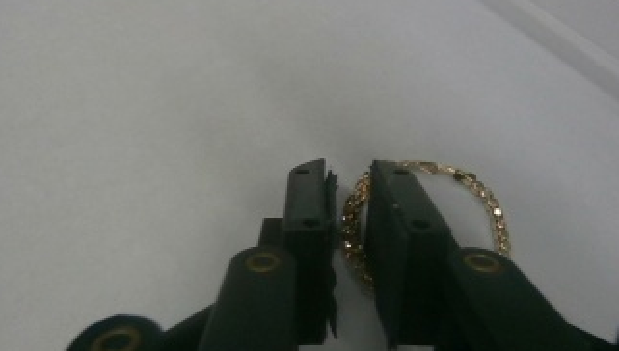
Camera distance of the point at (114, 54)? Use mm.
About 140 mm
What distance separates the point at (51, 234) from the camera? Use mm.
About 114 mm
does the point at (284, 174) sit closer to the lens than the point at (421, 41) does
Yes
What's the camera's distance to the point at (373, 157)? Use mm.
About 125 mm
Tell me the distance from the viewpoint to the point at (525, 199). Use mm.
About 120 mm
